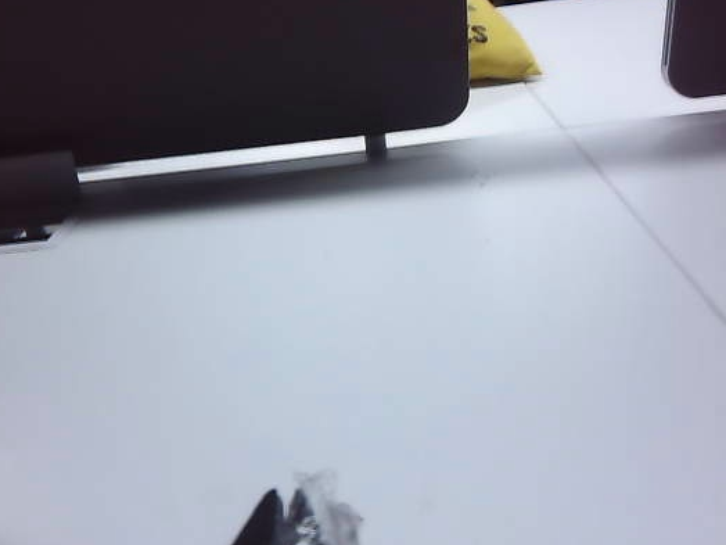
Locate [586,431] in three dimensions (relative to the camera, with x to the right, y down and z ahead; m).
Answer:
(0.113, 0.081, 0.327)

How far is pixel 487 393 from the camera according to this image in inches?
14.08

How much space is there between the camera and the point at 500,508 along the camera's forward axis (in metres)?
0.294

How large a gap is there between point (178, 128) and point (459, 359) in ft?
1.362

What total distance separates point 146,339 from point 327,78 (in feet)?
1.061

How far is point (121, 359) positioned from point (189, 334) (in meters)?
0.046

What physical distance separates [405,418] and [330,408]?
4.3 centimetres

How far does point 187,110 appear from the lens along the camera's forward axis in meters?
0.636

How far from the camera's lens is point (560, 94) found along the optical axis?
0.789 m

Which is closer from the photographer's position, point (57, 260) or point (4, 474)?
point (4, 474)

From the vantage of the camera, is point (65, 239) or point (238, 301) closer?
point (238, 301)

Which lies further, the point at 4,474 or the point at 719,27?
the point at 719,27

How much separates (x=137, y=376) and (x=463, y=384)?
204 mm

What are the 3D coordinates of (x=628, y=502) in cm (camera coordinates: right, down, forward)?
(11.8, 10.3, 29.1)

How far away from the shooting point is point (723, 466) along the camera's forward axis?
0.992 ft

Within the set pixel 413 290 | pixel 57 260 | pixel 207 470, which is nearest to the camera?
pixel 207 470

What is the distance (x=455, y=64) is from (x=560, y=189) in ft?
0.535

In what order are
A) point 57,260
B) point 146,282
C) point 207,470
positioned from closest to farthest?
1. point 207,470
2. point 146,282
3. point 57,260

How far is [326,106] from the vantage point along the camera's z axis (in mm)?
635

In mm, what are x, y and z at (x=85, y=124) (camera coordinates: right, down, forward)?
(-288, -154, 643)

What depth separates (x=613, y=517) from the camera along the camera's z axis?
285 mm

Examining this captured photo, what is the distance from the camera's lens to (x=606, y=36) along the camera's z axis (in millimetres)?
1012

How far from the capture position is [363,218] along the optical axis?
55.8 centimetres
